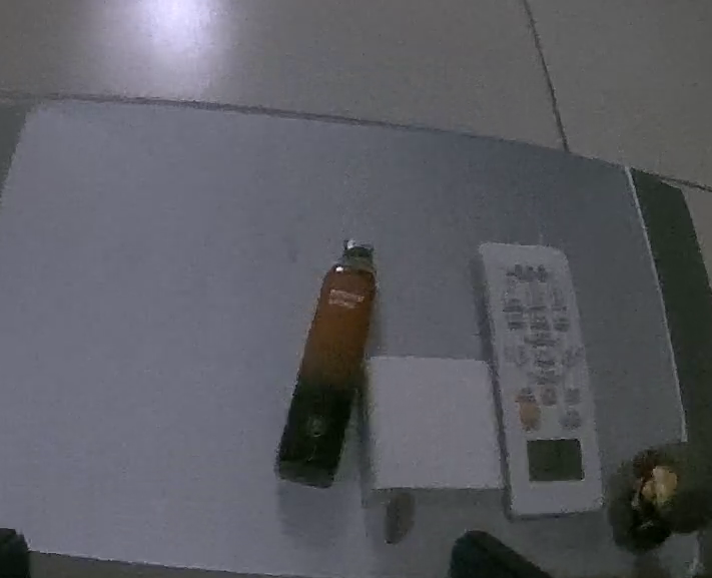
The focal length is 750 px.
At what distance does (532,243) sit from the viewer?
0.408m

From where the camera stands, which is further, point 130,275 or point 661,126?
point 661,126

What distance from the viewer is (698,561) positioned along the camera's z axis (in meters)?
0.331

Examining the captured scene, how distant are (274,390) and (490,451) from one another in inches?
3.96

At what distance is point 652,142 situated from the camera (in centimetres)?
48.8

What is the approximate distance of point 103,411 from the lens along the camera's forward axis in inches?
12.34

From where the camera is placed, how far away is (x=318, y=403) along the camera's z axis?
31.3 cm

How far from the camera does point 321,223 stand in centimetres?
38.7

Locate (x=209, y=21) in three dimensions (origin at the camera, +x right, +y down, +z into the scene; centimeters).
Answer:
(-9.3, -18.1, 46.9)

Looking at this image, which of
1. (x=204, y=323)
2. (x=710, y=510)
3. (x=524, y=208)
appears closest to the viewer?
(x=710, y=510)

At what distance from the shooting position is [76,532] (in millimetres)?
282

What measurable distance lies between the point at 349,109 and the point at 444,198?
0.280 ft

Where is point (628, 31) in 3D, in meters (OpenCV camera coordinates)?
(0.227, -0.211, 0.555)

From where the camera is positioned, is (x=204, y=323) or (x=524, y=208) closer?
(x=204, y=323)

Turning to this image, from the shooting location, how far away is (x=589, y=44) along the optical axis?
1.749 ft

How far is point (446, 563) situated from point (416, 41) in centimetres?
34.2

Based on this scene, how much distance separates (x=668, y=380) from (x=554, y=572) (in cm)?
13.1
